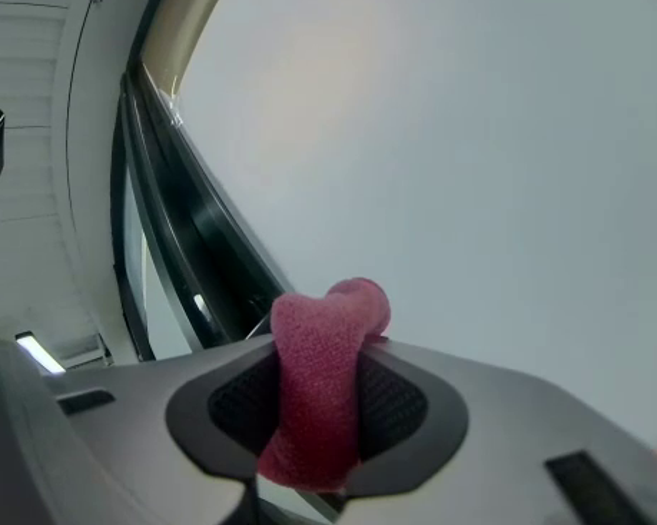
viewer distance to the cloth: 73 mm
